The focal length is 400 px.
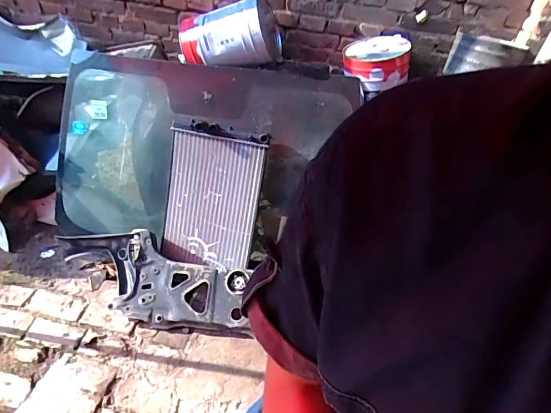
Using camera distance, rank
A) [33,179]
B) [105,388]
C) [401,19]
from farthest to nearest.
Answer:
1. [33,179]
2. [401,19]
3. [105,388]

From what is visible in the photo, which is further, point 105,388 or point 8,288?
point 8,288

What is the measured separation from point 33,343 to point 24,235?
0.59m

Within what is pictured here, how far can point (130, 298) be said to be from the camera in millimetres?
1581

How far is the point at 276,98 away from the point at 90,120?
812mm

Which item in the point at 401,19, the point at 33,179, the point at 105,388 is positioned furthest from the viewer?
the point at 33,179

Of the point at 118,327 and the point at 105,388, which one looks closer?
the point at 105,388

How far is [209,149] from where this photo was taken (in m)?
1.59

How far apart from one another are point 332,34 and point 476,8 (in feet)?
1.80

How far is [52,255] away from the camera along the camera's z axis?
71.64 inches

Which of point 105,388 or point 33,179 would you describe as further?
point 33,179

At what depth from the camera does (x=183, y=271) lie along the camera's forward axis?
5.251 feet

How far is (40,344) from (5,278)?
38.9 centimetres

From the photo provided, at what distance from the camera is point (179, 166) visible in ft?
5.31

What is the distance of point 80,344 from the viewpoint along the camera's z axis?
153.6 centimetres

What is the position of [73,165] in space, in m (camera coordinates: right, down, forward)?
(-0.899, -0.184, 1.760)

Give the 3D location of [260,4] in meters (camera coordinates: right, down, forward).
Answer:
(-0.054, -0.744, 1.455)

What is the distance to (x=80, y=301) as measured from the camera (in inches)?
65.66

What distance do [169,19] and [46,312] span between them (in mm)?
1313

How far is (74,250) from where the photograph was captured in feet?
5.48

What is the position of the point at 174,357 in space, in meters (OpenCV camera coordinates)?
(-0.391, 0.587, 1.532)

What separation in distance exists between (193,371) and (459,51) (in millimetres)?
1547

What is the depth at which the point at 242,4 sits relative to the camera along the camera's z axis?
4.444 ft
